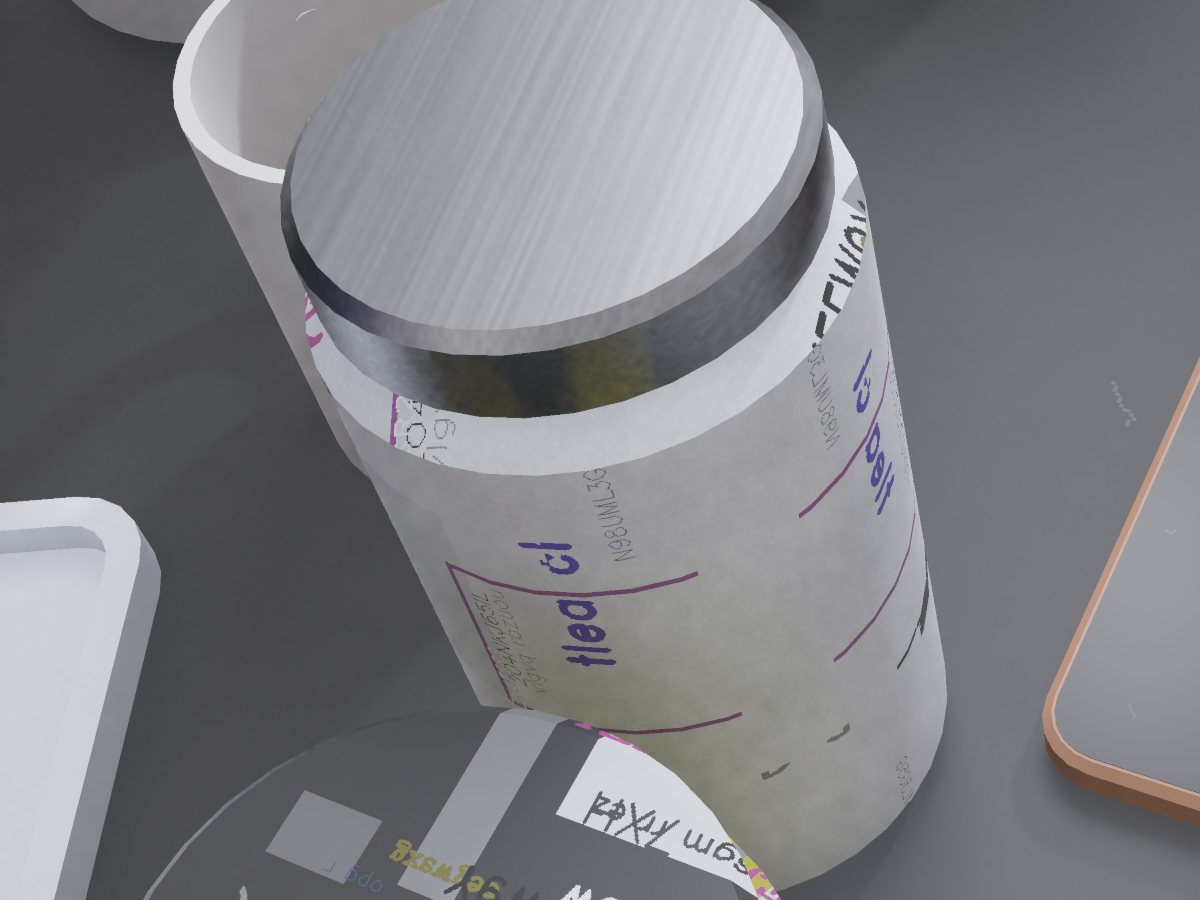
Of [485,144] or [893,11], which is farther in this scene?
[893,11]

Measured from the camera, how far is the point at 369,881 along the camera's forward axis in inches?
9.38

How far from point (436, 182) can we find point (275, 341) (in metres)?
0.19

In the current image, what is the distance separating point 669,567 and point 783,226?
1.84 inches

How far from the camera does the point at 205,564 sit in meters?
0.40

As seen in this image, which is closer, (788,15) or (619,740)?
(619,740)

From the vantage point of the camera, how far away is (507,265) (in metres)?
0.24

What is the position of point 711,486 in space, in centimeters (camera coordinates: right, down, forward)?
(1.3, 0.4, 25.1)

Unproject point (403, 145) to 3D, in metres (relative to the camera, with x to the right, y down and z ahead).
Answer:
(-0.024, -0.037, 0.256)

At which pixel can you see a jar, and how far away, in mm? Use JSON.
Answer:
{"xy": [634, 394], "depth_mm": 240}

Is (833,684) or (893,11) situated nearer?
(833,684)

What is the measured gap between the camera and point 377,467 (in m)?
0.27

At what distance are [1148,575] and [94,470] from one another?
206 millimetres

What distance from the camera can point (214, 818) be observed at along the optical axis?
249mm

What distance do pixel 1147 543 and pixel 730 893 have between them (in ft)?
0.48

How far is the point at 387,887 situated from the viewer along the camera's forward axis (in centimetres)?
23.7

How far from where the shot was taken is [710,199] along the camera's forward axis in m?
0.24

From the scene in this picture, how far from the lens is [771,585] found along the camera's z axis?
27.0cm
